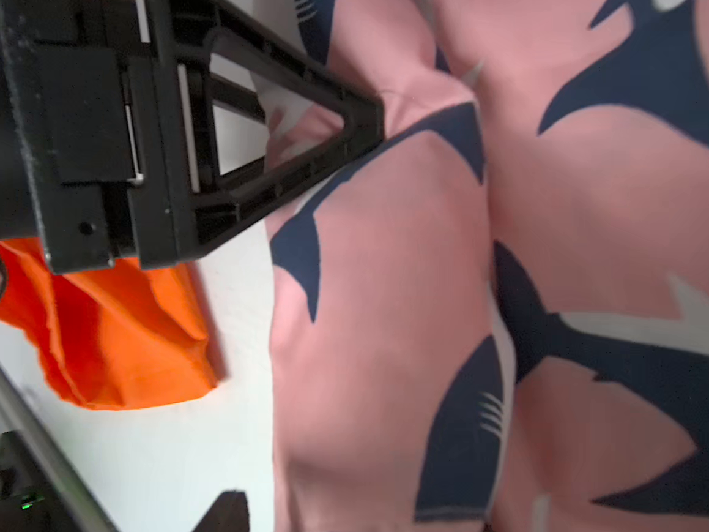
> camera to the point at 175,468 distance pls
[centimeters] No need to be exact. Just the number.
24
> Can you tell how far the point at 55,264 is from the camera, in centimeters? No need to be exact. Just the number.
10
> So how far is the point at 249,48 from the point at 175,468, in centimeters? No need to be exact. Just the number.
22
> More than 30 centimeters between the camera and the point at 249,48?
no
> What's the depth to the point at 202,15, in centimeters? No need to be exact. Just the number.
11
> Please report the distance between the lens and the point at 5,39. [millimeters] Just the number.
87
